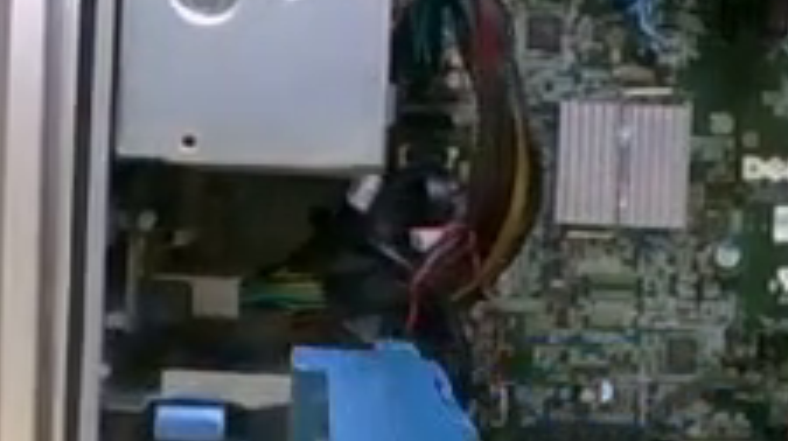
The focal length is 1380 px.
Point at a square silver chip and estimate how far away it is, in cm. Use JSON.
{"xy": [625, 152], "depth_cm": 45.8}
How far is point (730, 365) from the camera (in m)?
0.47
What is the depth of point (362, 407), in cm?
18.3
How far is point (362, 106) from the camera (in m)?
0.32
